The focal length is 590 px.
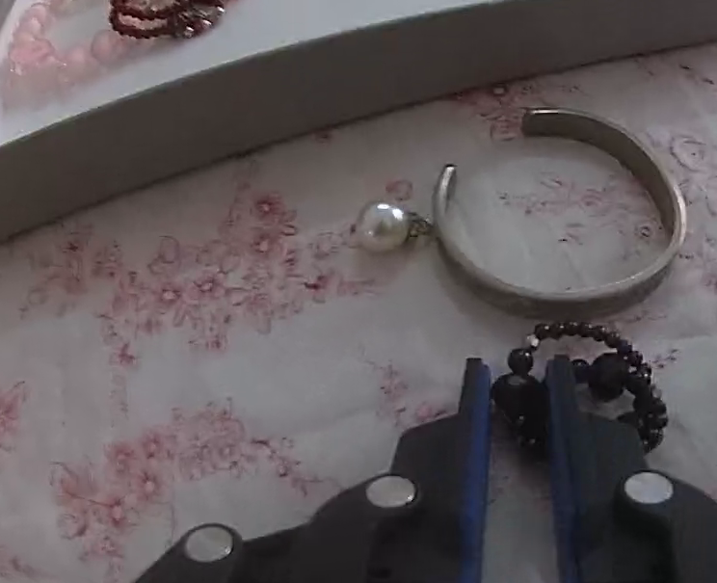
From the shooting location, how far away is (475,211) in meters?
0.156

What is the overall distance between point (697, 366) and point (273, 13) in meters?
0.197

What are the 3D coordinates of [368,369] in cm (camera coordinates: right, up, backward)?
(0.2, -1.8, -13.7)

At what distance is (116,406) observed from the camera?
14.0 cm

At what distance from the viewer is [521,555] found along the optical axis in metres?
0.111

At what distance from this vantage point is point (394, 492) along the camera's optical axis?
0.082 m

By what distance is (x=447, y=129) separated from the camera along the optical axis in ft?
0.569

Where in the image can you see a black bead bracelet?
(597, 391)

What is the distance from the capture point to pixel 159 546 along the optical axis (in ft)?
0.398

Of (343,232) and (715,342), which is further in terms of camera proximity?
(343,232)

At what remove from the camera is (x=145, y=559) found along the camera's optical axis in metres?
0.120

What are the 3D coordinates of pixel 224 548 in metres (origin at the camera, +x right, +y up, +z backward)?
(-0.020, -0.035, -0.075)

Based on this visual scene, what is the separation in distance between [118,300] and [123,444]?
41 millimetres

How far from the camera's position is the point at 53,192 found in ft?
0.535

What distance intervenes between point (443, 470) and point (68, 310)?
12.1 centimetres

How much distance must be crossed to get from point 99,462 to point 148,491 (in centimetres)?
1.6

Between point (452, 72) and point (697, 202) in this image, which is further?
point (452, 72)
